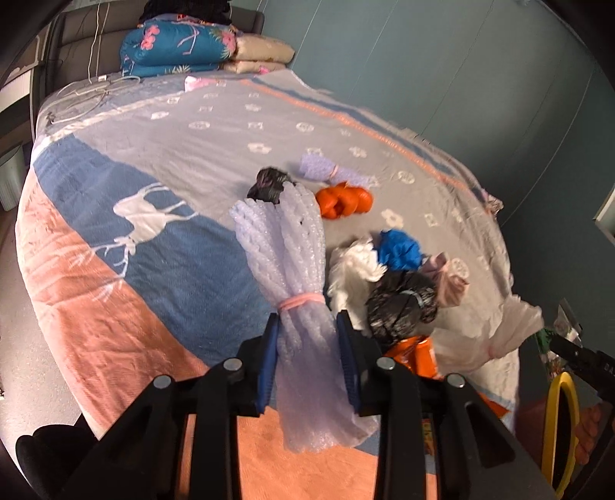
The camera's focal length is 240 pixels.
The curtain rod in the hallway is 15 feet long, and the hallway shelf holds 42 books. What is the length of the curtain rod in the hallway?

15 feet

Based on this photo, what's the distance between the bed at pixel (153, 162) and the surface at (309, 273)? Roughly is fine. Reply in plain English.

The distance separating the bed at pixel (153, 162) and the surface at (309, 273) is roughly 33 cm.

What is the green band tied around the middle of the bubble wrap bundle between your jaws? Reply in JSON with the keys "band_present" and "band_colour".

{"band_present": true, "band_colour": "pink, not green"}

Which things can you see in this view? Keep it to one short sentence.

I can see a bed with a patterned cover, folded bedding, a bundle of bubble wrap, several crumpled plastic bags or wrappers, and black gripper jaws.

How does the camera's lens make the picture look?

Wide-angle, with fisheye distortion

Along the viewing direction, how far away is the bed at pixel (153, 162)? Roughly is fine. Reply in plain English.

The distance from the camera to the bed at pixel (153, 162) comes out to 29 cm.

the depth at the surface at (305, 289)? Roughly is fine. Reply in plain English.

The picture puts the surface at (305, 289) at a depth of 12 cm.

